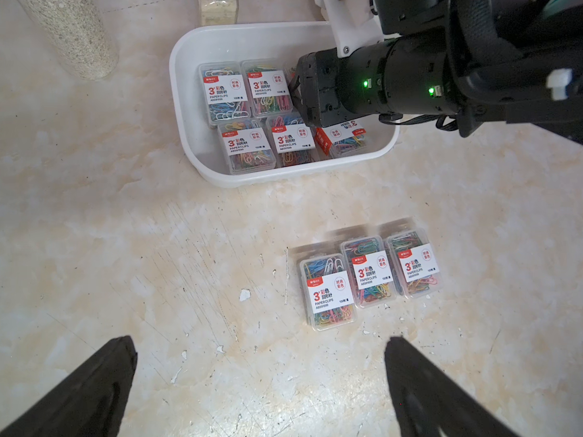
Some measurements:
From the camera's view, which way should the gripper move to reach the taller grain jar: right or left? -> Left.
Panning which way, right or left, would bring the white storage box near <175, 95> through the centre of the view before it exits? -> Left.
